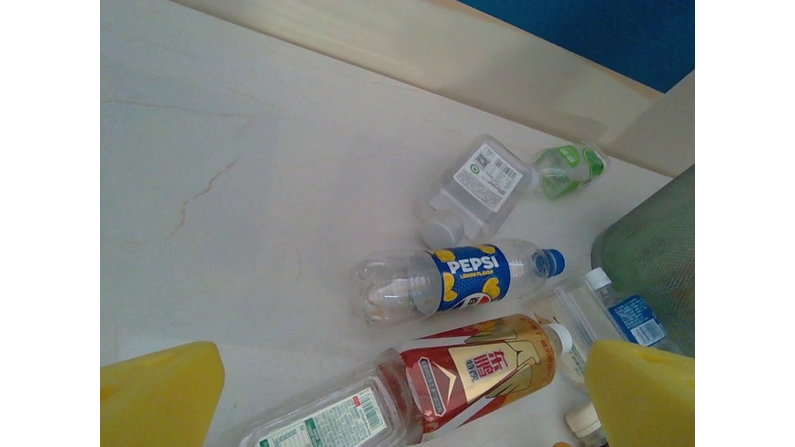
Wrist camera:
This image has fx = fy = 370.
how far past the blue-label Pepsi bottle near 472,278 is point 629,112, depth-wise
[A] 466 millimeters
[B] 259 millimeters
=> B
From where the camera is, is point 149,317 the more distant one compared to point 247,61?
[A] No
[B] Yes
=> A
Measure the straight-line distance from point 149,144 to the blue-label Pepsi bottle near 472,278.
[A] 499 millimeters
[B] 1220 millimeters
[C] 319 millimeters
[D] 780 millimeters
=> C
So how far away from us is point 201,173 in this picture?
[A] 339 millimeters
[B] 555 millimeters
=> A
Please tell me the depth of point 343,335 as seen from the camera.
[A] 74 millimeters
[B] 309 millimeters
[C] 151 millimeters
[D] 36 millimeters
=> B
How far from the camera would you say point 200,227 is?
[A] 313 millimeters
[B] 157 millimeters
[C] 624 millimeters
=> A
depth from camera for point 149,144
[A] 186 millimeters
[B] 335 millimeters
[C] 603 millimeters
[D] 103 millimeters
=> B
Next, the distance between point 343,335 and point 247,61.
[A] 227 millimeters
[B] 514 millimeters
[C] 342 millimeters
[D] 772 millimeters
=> C
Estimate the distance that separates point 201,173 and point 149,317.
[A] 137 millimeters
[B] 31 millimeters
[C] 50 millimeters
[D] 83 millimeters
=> A
